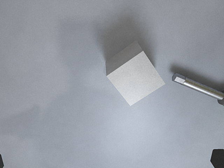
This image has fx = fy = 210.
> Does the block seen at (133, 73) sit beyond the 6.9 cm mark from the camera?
yes
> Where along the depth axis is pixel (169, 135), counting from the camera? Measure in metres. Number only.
0.24
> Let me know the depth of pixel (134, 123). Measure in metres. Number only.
0.23
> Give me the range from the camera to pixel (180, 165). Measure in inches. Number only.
10
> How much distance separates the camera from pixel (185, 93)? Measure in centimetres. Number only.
21
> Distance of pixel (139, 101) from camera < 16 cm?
no
